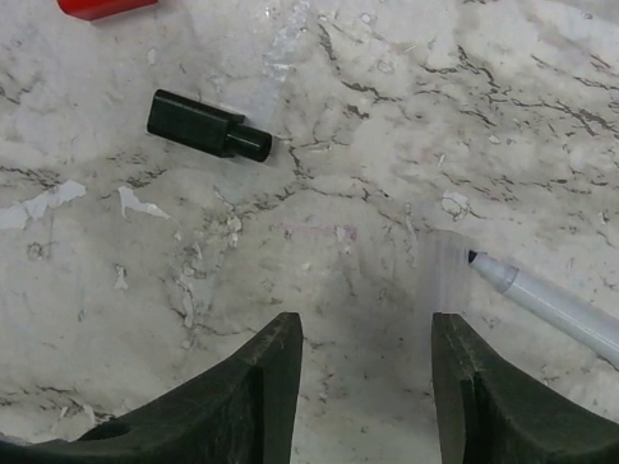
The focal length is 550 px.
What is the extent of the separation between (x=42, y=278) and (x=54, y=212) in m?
0.023

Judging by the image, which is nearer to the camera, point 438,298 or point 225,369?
point 225,369

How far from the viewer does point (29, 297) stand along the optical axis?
0.648ft

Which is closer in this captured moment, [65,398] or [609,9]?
[609,9]

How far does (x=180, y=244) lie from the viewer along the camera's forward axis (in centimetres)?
18.1

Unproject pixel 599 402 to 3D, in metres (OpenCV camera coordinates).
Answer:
(0.088, 0.052, 0.154)

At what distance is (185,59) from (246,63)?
0.061 feet

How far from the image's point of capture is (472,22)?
148mm

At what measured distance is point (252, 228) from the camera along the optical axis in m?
0.174

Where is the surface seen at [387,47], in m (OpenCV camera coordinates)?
(0.022, -0.051, 0.155)

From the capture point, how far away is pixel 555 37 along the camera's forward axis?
143mm

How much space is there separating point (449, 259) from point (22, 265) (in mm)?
139

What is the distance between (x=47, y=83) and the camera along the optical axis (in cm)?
18.3

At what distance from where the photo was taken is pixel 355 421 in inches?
6.90

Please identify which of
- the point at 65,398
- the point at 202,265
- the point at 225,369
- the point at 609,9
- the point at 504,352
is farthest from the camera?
the point at 65,398

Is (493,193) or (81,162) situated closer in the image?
(493,193)

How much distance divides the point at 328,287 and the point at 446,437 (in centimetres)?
6.5

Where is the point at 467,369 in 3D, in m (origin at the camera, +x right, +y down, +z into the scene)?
(0.029, 0.025, 0.096)

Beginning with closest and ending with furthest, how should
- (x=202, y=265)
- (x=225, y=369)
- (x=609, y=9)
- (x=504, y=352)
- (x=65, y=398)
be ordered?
(x=225, y=369)
(x=609, y=9)
(x=504, y=352)
(x=202, y=265)
(x=65, y=398)

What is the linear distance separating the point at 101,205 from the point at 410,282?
3.93 inches

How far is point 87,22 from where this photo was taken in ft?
0.580

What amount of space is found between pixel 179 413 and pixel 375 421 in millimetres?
105

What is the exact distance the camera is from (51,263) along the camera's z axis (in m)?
0.193
